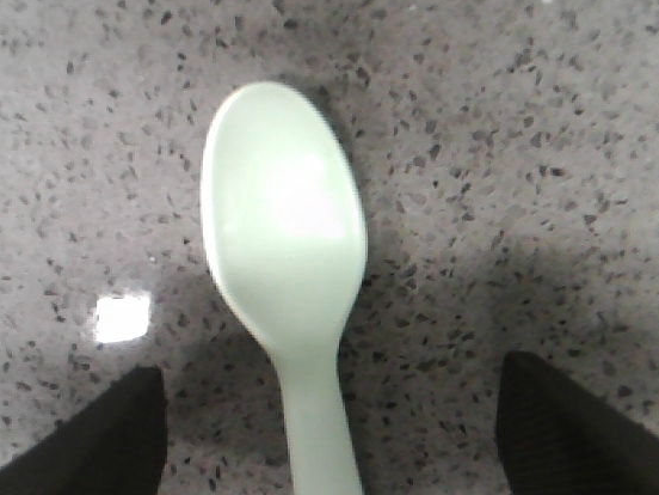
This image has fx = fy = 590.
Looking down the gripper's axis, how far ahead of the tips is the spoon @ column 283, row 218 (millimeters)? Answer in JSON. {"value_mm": 10}
